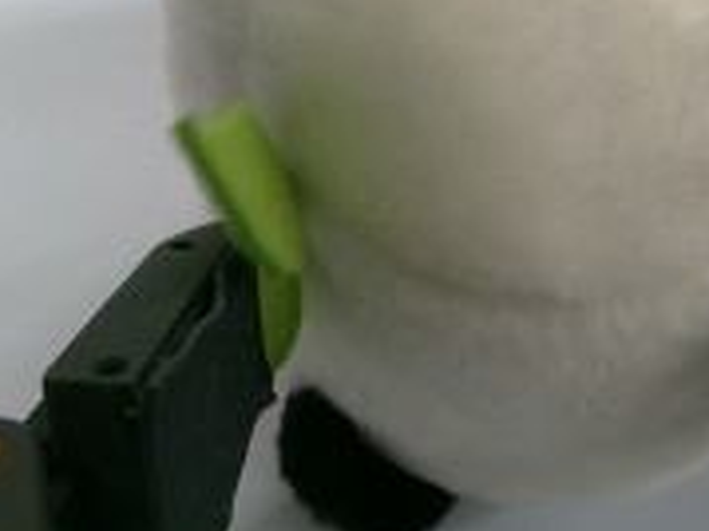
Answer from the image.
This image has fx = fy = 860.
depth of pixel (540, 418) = 9.3 cm
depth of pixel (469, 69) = 9.1 cm
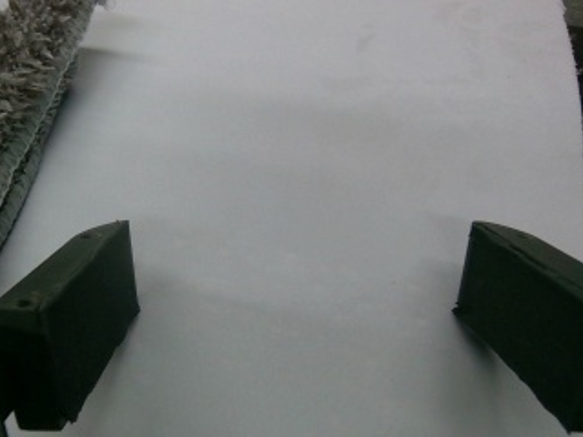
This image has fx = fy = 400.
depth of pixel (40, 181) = 12.0 cm
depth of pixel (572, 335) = 6.6 cm
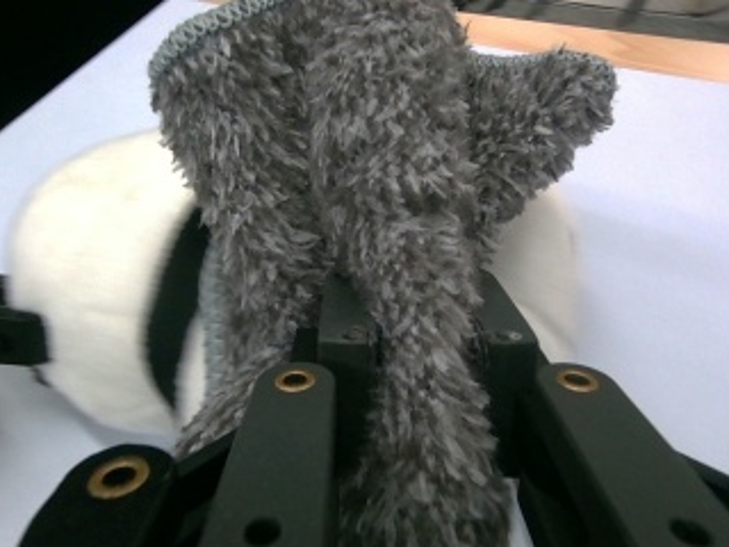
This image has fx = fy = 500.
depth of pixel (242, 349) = 10.2 cm
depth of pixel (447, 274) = 8.3 cm
